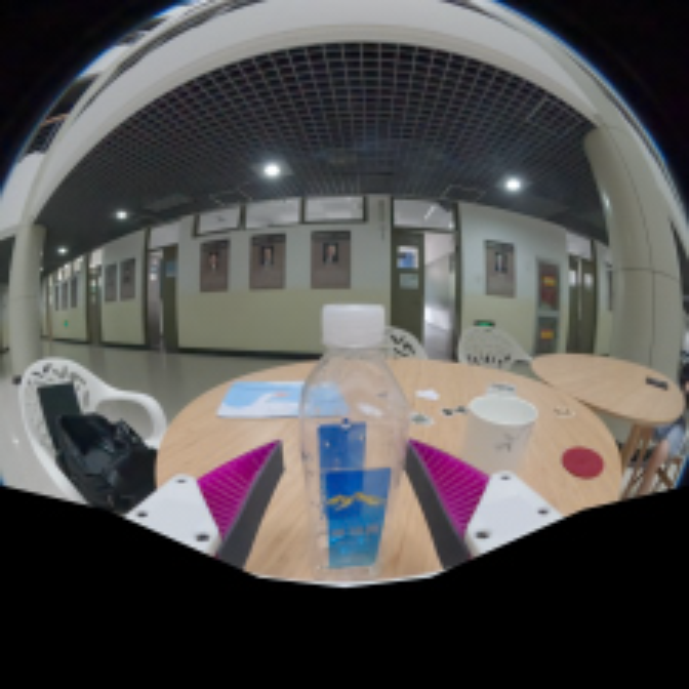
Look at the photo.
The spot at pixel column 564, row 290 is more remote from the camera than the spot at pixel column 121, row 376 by 1.07 m.
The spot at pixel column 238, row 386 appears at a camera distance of 0.63 m.
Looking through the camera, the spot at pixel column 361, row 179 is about 3.10 m away.
